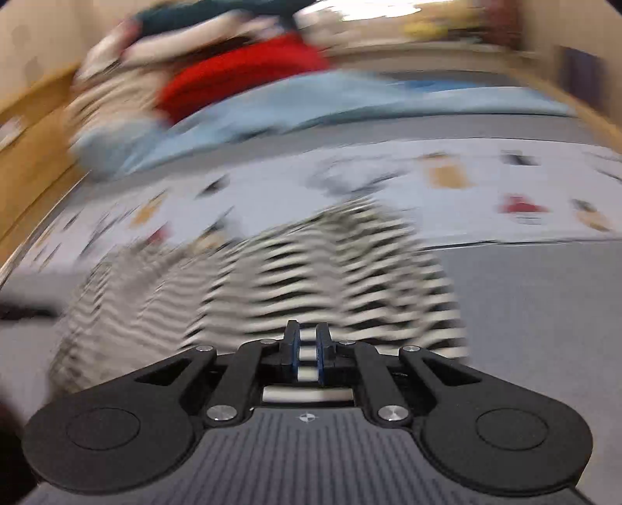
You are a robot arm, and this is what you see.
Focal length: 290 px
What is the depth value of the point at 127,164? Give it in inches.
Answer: 35.4 inches.
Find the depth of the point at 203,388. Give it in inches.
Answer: 2.8 inches.
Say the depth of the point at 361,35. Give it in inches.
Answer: 41.4 inches.
